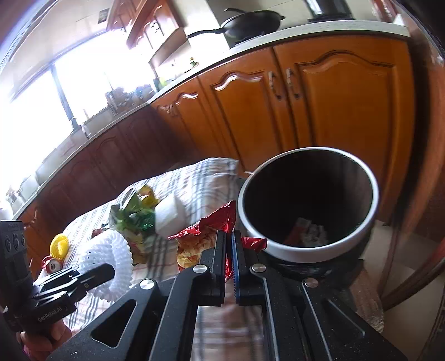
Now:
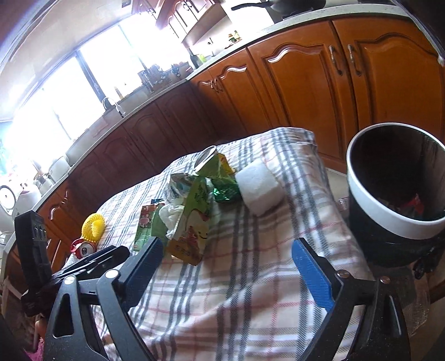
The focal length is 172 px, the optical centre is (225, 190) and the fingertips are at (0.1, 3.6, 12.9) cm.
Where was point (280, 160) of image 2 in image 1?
[192, 192]
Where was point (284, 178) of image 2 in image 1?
[189, 209]
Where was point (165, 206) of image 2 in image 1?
[107, 231]
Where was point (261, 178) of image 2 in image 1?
[168, 211]
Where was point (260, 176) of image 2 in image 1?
[168, 208]
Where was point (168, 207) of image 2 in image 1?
[108, 232]
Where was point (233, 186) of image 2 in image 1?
[152, 216]
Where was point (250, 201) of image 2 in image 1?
[159, 228]
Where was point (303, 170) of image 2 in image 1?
[203, 202]
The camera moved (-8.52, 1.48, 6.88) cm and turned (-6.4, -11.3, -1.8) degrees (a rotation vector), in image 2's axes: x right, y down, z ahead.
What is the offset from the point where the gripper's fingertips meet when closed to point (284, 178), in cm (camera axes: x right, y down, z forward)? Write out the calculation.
Match in image 1: (189, 209)
Lens distortion: small
With the camera's turn undone = (189, 209) rotated by (6.4, 11.3, 1.8) degrees = (223, 189)
Parallax in x = 223 - 284 = -61 px
Pixels from centre = 223 - 225 = -2 px
Depth = (focal length * move right - pixels from centre * move ahead) / parallax = (172 * (-8.52) - (-2) * 6.88) / (-61) = (-1465.44 - (-13.76)) / (-61) = -1451.68 / (-61) = 23.8 cm
Right of the camera ~ 8.5 cm
Down from the camera ~ -1.7 cm
Offset = (right, down, depth) - fingertips = (8.5, -1.7, 23.8) - (0.1, 3.6, 12.9) = (8.4, -5.3, 10.9) cm
Between the fingers? no
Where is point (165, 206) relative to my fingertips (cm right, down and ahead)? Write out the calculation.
Match in image 1: (107, 231)
Lens distortion: too large to triangulate
Depth by eye ~ 24.4 cm
Right of the camera ~ -8.9 cm
Down from the camera ~ 2.4 cm
Offset = (right, down, depth) - fingertips = (-8.9, 2.4, 24.4) - (0.1, 3.6, 12.9) = (-9.0, -1.2, 11.5) cm
Between the fingers? no
